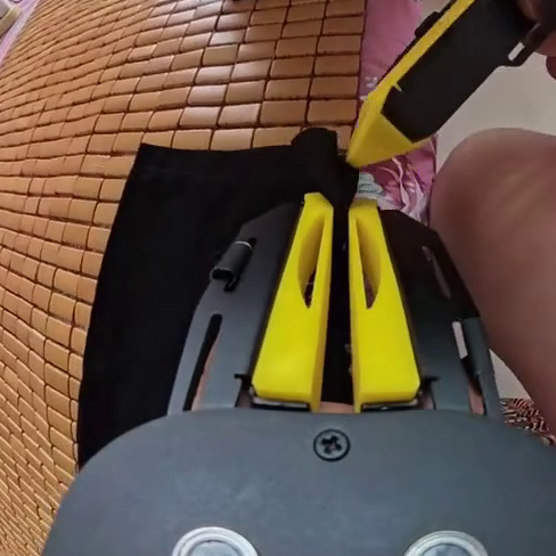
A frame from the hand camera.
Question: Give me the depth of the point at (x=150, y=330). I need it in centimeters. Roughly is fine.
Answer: roughly 29 cm

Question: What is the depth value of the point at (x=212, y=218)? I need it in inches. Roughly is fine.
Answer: roughly 11 in

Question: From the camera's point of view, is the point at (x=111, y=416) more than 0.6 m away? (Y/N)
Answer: N

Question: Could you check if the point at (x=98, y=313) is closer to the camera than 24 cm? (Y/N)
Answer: N

